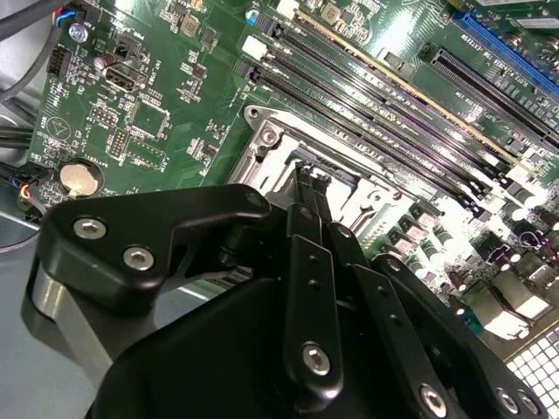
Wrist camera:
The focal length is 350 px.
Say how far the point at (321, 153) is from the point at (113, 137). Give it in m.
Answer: Approximately 0.110 m.
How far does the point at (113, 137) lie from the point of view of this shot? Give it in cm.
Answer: 18.2 cm from the camera.
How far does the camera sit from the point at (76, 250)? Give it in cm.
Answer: Close to 6.6 cm.
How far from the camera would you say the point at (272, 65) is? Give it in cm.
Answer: Around 16.0 cm.
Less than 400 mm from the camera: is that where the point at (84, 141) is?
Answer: Yes.
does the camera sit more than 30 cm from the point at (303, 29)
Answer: No.
